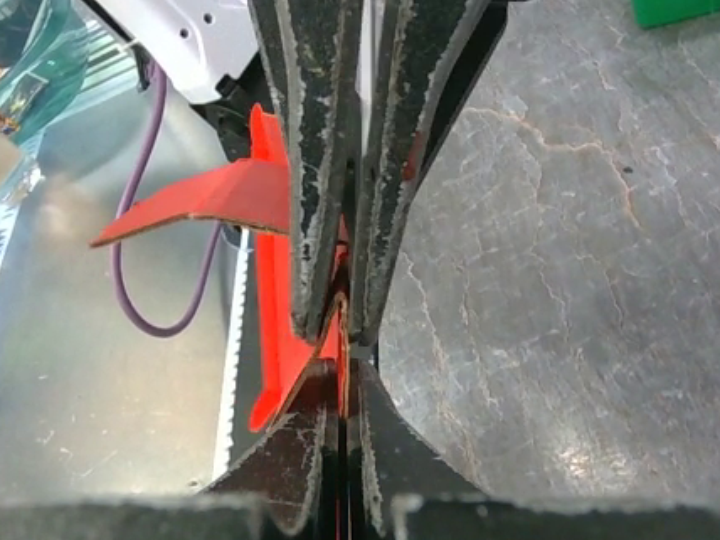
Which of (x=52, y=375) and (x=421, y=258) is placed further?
(x=52, y=375)

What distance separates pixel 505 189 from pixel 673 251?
4.96 inches

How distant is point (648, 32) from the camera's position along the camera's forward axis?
1.616 feet

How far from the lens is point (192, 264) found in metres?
0.592

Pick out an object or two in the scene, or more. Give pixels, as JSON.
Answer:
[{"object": "purple cable", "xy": [194, 303]}]

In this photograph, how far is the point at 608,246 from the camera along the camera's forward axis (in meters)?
0.422

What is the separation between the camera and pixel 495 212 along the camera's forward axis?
0.474 meters

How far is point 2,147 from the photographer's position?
2.573 feet

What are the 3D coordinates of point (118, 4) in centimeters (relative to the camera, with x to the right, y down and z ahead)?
(-14.4, -15.8, 39.3)

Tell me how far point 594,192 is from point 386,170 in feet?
1.262

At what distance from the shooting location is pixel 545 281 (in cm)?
42.9

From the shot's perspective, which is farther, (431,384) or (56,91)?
(56,91)

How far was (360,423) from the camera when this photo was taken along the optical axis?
0.106 m

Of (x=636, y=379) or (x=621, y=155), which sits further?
(x=621, y=155)

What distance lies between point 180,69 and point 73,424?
0.325m

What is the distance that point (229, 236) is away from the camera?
0.587 metres

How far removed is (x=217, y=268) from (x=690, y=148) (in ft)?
1.234

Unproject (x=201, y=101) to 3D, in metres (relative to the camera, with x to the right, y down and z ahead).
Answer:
(-0.104, -0.110, 0.433)
